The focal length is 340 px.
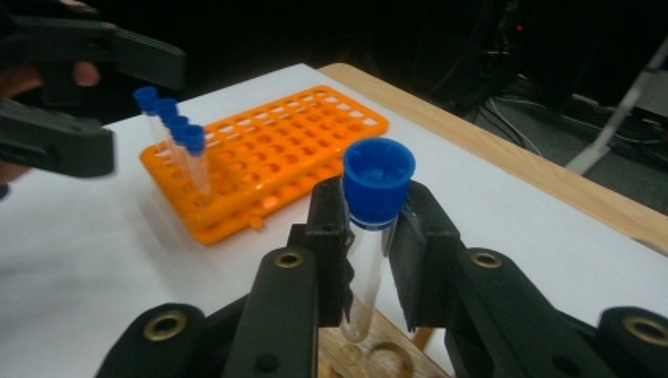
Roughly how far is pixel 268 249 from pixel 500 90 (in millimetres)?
1947

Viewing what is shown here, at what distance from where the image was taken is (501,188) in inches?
15.16

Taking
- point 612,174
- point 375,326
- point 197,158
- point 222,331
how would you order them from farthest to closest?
point 612,174
point 197,158
point 375,326
point 222,331

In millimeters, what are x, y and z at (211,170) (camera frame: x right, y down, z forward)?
(-114, -17, 321)

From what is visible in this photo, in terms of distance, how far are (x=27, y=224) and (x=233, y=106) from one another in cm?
27.6

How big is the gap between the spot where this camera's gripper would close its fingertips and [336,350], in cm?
9.0

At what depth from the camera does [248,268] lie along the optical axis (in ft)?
0.979

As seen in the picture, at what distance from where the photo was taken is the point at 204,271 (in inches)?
11.58

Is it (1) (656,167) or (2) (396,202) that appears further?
(1) (656,167)

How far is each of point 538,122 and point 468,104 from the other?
37.1 cm

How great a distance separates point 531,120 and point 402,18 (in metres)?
0.850

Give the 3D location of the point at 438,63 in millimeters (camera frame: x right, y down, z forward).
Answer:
(456, -541, 1479)

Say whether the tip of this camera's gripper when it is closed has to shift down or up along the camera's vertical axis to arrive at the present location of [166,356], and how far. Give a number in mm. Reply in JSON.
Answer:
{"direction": "down", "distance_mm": 17}

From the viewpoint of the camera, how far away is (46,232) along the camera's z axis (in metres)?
0.320

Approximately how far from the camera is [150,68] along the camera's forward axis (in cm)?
21.3

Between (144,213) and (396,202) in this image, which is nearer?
(396,202)

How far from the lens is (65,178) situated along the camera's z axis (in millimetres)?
375

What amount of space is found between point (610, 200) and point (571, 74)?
4.314ft

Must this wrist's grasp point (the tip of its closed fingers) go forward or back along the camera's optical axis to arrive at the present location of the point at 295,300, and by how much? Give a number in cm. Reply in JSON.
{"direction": "back", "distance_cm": 5.6}

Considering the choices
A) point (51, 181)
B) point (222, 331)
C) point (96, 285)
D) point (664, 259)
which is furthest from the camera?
point (51, 181)

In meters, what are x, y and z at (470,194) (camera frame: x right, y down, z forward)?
(0.150, 0.007, 0.375)

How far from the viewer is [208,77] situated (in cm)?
118.1

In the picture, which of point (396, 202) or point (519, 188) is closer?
point (396, 202)

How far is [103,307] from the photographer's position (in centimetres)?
26.6

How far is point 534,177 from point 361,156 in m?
0.439

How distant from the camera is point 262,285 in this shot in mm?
60

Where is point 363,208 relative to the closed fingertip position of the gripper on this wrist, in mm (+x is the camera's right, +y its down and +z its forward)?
(-3, -2, -43)
